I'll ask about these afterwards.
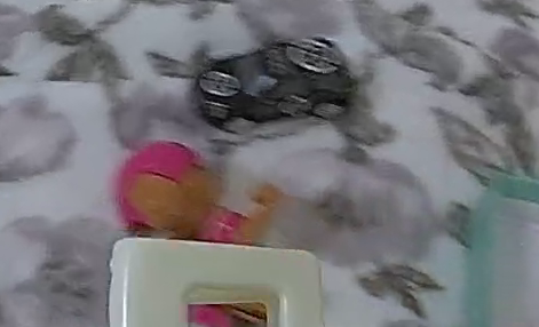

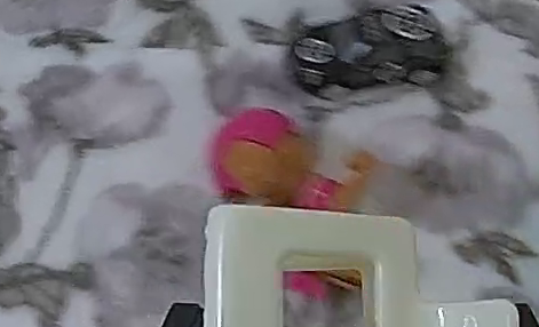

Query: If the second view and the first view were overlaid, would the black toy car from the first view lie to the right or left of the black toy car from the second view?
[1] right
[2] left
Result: [2] left
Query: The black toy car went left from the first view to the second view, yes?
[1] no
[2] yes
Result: [1] no
